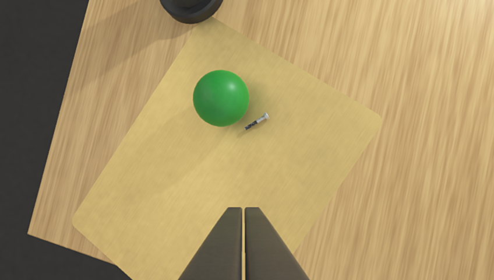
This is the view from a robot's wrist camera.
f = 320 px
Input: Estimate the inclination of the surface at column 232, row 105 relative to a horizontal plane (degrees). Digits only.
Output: 48
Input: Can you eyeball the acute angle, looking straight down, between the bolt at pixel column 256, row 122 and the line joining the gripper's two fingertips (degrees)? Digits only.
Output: 30
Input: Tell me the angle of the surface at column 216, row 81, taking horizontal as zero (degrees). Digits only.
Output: 22
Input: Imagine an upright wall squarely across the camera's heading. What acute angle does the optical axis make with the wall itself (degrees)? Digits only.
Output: 14
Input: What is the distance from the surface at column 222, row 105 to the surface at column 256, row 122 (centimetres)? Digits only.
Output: 6.3
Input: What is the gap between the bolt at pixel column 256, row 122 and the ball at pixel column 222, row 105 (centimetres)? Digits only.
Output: 1.3
